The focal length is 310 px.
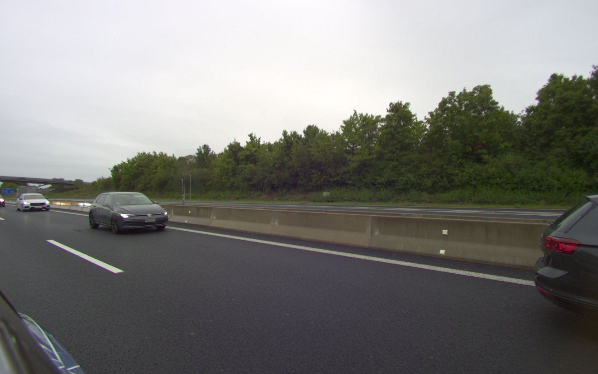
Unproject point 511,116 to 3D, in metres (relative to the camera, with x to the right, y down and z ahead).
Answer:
(25.74, -7.94, 36.76)

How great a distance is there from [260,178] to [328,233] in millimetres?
38025

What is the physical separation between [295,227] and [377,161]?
1208 inches

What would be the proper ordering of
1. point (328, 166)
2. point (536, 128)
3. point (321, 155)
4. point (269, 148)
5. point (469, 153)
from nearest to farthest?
1. point (536, 128)
2. point (469, 153)
3. point (321, 155)
4. point (328, 166)
5. point (269, 148)

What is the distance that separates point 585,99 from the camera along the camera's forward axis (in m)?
27.3

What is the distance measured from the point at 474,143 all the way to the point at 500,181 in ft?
19.7

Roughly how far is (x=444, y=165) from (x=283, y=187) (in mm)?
22391

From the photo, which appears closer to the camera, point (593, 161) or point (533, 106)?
point (593, 161)

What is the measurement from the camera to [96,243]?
29.3 ft

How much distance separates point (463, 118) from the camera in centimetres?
3238

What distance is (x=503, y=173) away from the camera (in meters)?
29.4

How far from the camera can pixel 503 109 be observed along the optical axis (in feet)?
125

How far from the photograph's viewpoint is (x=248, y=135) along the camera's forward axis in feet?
178

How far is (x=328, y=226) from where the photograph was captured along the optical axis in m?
8.66

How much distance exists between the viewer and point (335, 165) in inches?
1656

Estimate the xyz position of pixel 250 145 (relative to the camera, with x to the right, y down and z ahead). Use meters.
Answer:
(-7.64, -6.87, 53.86)

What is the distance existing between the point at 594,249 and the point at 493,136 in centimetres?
3471

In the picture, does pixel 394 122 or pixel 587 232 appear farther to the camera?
pixel 394 122

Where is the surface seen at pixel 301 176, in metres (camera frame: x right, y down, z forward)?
(1.04, -1.25, 43.07)

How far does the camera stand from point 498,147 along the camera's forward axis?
103 feet

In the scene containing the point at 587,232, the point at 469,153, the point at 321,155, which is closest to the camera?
the point at 587,232

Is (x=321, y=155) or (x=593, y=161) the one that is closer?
(x=593, y=161)

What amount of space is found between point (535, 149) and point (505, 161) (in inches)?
135
